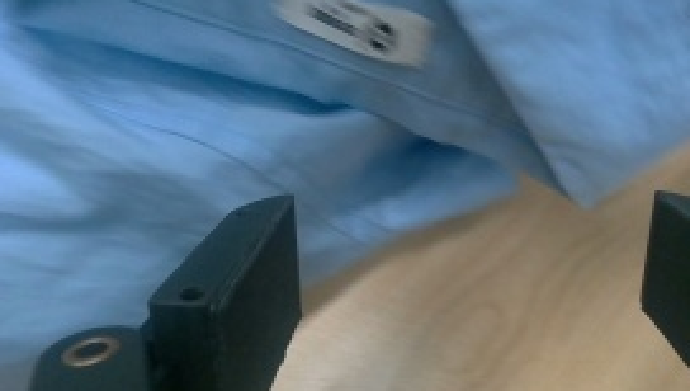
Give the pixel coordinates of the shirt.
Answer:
[133, 59]

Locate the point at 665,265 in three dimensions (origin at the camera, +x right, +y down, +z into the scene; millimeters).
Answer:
(55, 12, 88)

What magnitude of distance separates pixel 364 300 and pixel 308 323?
17 mm

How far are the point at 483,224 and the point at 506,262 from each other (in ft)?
0.05

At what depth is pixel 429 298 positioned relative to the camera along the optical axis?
6.23 inches

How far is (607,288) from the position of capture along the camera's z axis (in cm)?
16.0

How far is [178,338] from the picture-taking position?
6.8cm

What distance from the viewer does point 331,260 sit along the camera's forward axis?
0.527 feet

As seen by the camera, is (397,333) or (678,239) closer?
(678,239)

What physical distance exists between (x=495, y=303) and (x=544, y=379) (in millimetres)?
25

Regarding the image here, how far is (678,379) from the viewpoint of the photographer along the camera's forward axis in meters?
0.14

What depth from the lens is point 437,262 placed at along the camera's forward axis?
0.17 metres

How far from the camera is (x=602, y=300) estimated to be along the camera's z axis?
15.8 cm

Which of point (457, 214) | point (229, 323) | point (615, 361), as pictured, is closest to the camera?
point (229, 323)

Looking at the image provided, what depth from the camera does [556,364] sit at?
14.7cm

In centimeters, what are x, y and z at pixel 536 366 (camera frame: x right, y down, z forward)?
(5.3, 4.8, 14.7)

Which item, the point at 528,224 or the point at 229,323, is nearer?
the point at 229,323
